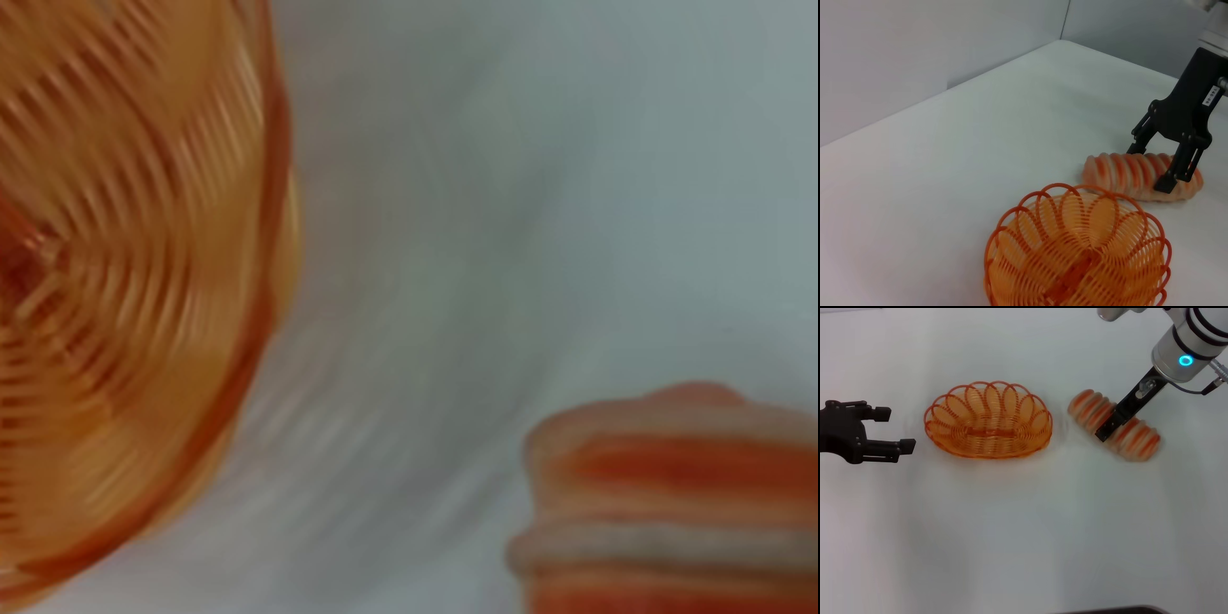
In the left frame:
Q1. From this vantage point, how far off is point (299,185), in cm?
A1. It's 23.0 centimetres away.

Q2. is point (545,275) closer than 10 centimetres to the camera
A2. no

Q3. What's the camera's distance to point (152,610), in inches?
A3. 8.4 inches or so.

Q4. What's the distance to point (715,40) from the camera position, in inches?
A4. It's roughly 9.0 inches from the lens.

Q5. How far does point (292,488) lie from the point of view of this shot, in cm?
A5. Point (292,488) sits about 21.7 centimetres away.

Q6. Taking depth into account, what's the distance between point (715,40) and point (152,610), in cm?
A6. 13.9 centimetres

